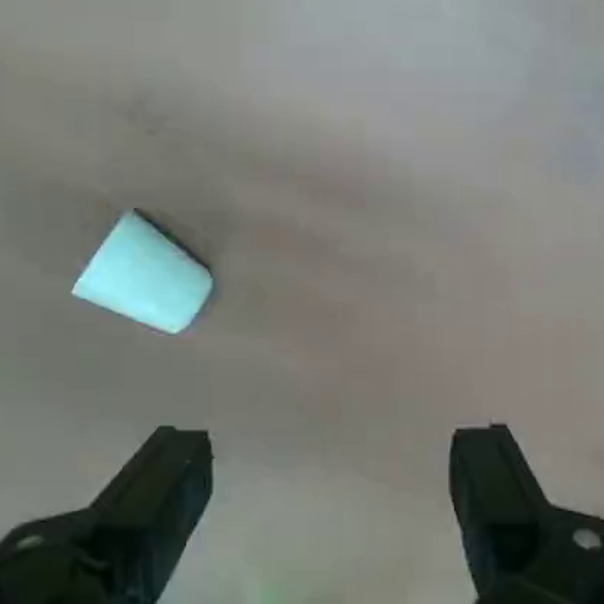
Is the claim 'the sky-blue cup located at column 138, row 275 is not on the left side of the photo' correct?
Answer:
no
If the photo were mistakenly rotated 180 degrees and then flipped left-to-right, which side of centre would the sky-blue cup be on, right or left?
Answer:
left
